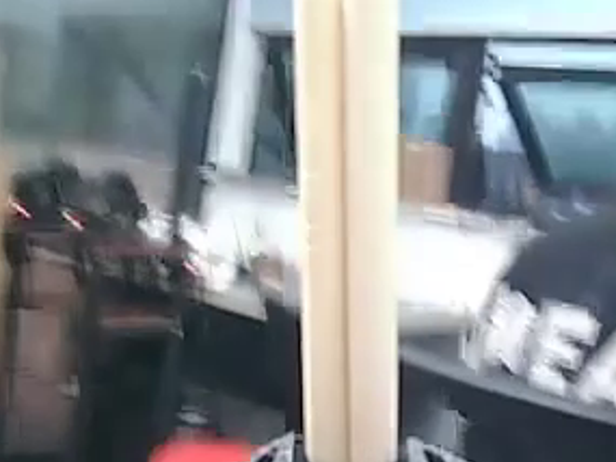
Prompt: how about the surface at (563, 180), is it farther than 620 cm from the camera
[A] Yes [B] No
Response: B

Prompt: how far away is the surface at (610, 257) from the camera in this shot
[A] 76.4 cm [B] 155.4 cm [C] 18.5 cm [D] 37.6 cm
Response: A

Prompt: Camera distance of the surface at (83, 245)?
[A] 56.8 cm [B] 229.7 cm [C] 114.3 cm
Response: B

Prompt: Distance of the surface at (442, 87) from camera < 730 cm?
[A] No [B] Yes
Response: B

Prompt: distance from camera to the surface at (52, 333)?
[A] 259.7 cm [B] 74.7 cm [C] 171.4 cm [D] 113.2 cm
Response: A

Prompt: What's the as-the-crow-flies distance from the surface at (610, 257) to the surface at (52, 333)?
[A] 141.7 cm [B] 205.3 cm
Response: B

